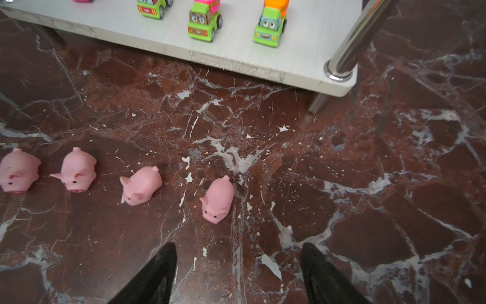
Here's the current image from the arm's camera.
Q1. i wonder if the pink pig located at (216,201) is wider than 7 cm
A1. No

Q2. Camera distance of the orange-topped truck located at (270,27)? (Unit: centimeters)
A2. Its depth is about 18.5 cm.

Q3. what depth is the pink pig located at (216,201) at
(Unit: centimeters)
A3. About 18.5 cm from the camera.

